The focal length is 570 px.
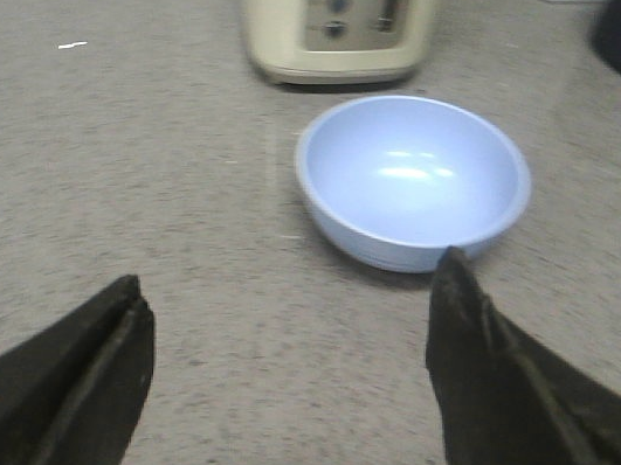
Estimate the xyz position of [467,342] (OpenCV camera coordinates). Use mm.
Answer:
(26, 19, 99)

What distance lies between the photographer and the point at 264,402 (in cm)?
29.3

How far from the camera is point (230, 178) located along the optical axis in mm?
399

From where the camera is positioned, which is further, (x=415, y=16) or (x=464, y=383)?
(x=415, y=16)

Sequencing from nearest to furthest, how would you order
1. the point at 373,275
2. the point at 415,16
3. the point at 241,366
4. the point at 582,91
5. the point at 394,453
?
the point at 394,453 → the point at 241,366 → the point at 373,275 → the point at 415,16 → the point at 582,91

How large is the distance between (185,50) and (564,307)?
36.9 centimetres

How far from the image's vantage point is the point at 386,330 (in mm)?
325

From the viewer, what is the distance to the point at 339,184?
375mm

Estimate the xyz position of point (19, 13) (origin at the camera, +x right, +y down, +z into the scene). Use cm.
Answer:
(-27.4, -20.7, 53.3)

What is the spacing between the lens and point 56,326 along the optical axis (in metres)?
0.088

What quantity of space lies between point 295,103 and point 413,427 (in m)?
0.270

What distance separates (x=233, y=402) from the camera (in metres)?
0.292

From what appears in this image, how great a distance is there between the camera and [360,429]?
0.942 feet

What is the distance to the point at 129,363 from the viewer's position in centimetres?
9.9

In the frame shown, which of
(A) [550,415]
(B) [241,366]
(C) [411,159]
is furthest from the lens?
(C) [411,159]

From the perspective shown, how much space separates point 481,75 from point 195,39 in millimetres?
259

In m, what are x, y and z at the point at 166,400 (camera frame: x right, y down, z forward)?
(-0.071, 0.082, 0.291)

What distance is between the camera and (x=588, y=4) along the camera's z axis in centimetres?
60.1

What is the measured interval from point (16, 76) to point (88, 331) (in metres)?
0.455

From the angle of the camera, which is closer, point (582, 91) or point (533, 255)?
point (533, 255)

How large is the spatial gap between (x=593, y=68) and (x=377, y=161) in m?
0.264

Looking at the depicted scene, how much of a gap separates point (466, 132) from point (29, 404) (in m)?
0.342
